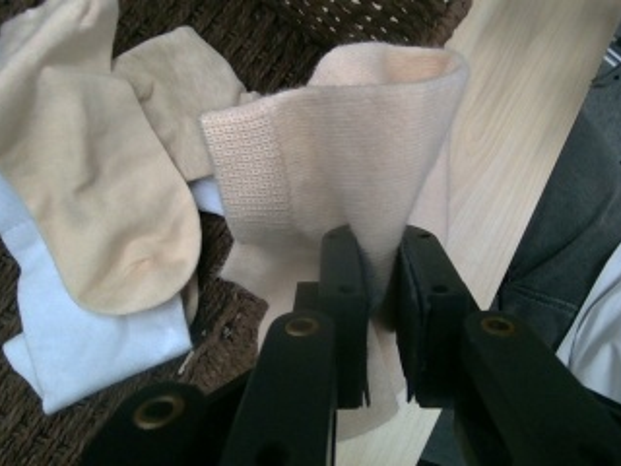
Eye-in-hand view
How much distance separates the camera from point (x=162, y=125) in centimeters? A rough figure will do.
Approx. 25 centimetres.

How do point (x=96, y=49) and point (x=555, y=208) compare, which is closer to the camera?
Point (x=96, y=49).

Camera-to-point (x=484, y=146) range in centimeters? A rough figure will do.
Approx. 32 centimetres.

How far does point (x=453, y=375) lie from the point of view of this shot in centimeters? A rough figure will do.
Approx. 8 centimetres.

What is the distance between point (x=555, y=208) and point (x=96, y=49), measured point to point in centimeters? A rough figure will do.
Approx. 41 centimetres.

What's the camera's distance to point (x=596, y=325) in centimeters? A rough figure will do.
Approx. 37 centimetres.

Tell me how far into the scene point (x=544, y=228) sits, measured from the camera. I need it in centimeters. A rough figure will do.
Approx. 41 centimetres.

